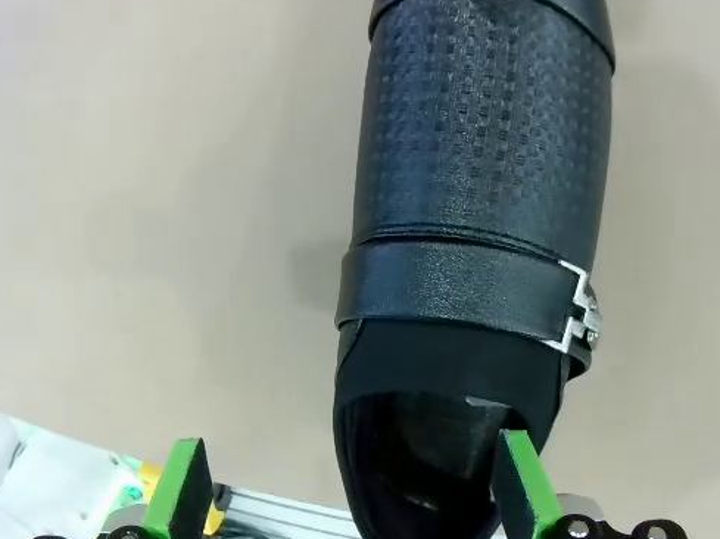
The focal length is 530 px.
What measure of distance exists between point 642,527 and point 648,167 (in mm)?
149

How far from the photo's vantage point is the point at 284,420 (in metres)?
0.284

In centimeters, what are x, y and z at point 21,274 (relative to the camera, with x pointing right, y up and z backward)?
(-20.9, -0.1, -28.5)

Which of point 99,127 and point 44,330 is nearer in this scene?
point 99,127

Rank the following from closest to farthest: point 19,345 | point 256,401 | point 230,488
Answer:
point 256,401
point 19,345
point 230,488

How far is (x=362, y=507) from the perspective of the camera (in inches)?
6.51

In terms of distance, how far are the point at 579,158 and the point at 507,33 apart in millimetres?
41

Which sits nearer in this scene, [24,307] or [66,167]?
[66,167]

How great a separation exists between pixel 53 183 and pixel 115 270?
0.059 m

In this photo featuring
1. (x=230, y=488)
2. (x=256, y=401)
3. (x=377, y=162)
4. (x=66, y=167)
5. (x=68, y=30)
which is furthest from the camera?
(x=230, y=488)

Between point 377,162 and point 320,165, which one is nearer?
point 377,162

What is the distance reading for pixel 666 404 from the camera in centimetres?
23.0

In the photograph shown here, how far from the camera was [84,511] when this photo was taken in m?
0.473

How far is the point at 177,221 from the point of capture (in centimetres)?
24.5

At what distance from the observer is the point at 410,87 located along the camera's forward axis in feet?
0.480

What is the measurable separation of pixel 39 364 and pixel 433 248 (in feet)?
1.006

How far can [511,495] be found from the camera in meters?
0.115

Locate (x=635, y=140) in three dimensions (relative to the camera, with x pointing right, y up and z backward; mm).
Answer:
(108, 51, -186)

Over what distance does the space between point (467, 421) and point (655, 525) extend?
71 millimetres

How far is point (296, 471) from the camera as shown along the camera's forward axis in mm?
300

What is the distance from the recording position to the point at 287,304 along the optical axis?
252mm

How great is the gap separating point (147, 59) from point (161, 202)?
6.9cm

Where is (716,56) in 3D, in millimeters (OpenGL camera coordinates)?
(138, 84, -164)
